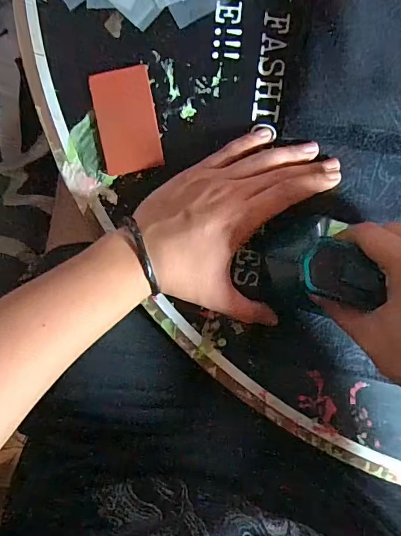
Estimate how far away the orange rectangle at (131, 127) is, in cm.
36.7
